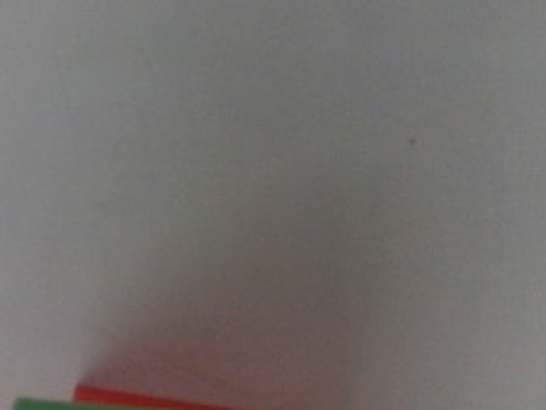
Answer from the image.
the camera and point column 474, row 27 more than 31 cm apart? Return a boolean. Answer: False
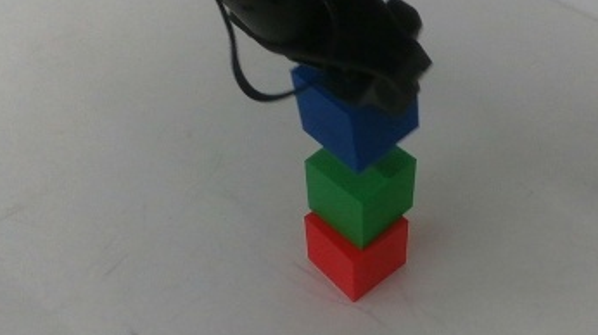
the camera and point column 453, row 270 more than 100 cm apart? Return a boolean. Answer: False
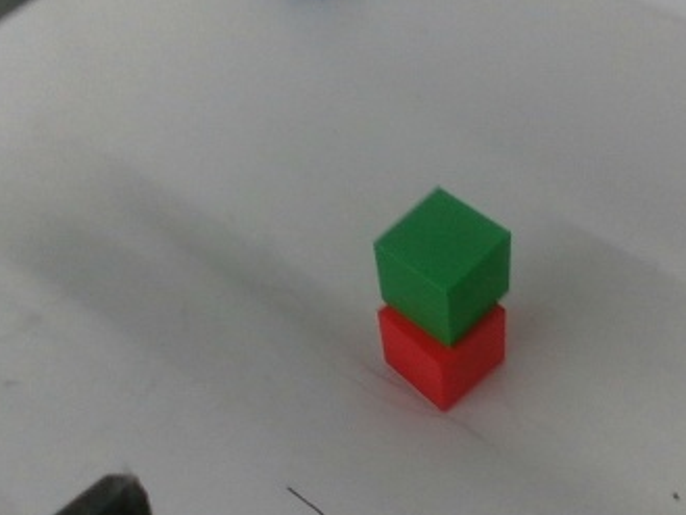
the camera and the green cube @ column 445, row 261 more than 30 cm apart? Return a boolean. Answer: True
